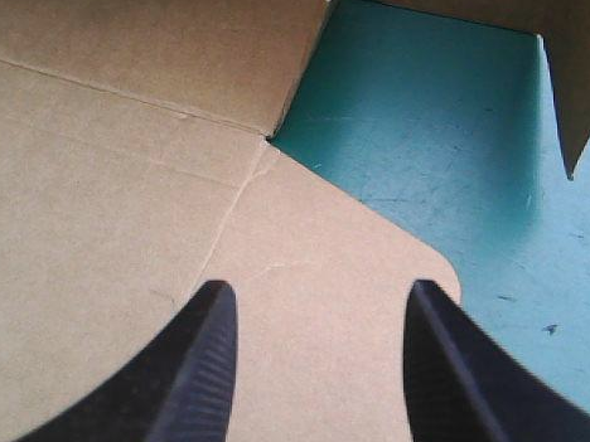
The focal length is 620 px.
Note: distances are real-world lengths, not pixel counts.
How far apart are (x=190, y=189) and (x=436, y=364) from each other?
7.25 inches

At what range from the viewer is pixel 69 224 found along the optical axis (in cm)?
25.8

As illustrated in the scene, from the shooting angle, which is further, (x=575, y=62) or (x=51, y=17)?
(x=51, y=17)

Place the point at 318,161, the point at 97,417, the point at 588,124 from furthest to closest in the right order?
1. the point at 318,161
2. the point at 588,124
3. the point at 97,417

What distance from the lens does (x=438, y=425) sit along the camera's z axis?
0.320 ft

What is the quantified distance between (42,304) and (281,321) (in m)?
0.091

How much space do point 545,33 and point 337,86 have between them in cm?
10.4

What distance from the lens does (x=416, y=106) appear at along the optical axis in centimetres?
28.5

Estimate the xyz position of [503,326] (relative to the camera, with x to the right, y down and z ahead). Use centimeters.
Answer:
(8.0, 4.0, 24.3)

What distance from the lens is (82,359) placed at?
235 mm

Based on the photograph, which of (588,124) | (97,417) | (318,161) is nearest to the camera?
(97,417)

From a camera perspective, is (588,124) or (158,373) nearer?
(158,373)

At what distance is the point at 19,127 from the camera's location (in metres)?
0.279

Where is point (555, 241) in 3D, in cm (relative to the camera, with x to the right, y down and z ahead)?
(10.7, 0.8, 25.6)

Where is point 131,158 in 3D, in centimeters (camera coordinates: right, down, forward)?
(-7.1, -2.8, 27.1)

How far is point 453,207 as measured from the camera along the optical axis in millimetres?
264

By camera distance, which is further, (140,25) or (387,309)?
(140,25)

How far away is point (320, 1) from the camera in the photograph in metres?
0.310

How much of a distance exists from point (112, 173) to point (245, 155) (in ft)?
0.186

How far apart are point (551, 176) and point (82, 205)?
20.0cm

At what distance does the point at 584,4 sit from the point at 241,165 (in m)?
0.154

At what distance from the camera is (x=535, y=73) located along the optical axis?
291mm

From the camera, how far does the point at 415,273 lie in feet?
0.812
